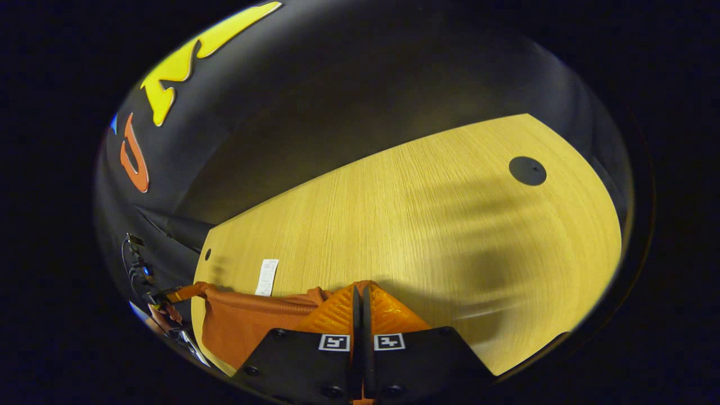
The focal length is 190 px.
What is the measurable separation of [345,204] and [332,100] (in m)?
0.18

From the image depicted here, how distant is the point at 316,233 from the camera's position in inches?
10.36

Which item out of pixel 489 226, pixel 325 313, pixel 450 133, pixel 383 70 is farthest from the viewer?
pixel 450 133

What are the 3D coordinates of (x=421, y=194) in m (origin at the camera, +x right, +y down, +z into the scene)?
(0.076, -0.018, 0.218)

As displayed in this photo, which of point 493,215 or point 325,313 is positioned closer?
point 325,313

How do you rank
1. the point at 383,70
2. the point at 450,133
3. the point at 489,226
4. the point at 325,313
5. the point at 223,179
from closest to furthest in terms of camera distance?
the point at 325,313 → the point at 489,226 → the point at 383,70 → the point at 450,133 → the point at 223,179

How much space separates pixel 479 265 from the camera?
0.442 ft

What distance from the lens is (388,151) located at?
0.30m

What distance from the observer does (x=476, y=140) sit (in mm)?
223

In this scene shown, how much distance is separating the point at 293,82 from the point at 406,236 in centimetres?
27.2

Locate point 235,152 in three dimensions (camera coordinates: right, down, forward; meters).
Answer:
(-0.236, -0.118, 0.268)

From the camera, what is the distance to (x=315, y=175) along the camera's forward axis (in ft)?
1.16

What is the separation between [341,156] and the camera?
1.037ft

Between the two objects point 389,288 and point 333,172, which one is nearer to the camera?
point 389,288

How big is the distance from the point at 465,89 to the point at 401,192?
0.728 feet

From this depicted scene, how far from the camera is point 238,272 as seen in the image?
0.991ft

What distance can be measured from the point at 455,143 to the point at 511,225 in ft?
0.56

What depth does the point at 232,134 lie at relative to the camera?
23.3cm

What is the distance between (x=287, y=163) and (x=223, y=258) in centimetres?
34.8

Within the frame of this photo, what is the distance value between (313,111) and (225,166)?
0.23 m

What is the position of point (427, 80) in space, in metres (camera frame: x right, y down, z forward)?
(0.095, -0.207, 0.185)

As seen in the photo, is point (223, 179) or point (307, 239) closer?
point (307, 239)

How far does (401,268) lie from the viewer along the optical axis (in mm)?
172
